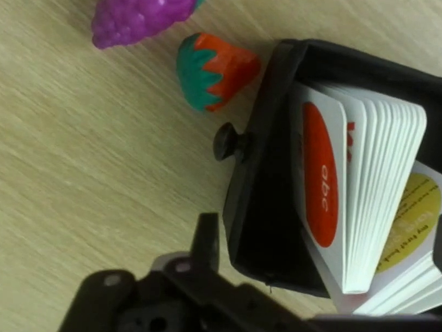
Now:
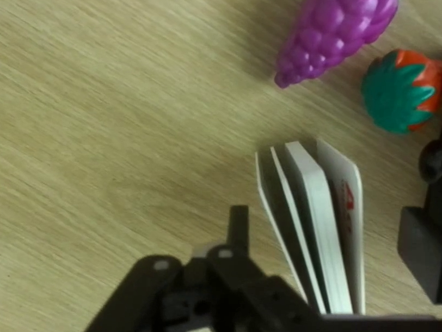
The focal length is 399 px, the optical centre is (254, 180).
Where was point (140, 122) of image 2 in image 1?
out of view
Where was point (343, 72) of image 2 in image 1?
[166, 43]
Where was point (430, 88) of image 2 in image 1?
[219, 74]
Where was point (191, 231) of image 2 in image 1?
[11, 171]
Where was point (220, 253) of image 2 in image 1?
on the gripper
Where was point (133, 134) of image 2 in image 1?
out of view
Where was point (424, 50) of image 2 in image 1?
[242, 38]
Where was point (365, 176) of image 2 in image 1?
[181, 145]
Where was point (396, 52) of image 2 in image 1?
[198, 35]
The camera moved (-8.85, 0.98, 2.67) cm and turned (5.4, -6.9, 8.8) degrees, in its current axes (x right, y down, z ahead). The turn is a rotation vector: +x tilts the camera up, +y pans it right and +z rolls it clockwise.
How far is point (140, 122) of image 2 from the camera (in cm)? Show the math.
Match in image 1: out of view, so can't triangulate
Depth ~ 24.6 cm
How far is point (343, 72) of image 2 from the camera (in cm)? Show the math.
Match in image 1: (166, 43)
Lens distortion: small
Without the rotation = (166, 43) rotated by (-5.4, 6.9, -8.8) degrees = (201, 97)
Disparity in x = 201 - 343 = -142 px
Pixels from centre = 201 - 254 = -53 px
Depth = (focal length * move right - pixels from centre * move ahead) / disparity = (399 * (-8.85) - (-53) * 2.67) / (-142) = (-3531.15 - (-141.51)) / (-142) = -3389.64 / (-142) = 23.9 cm
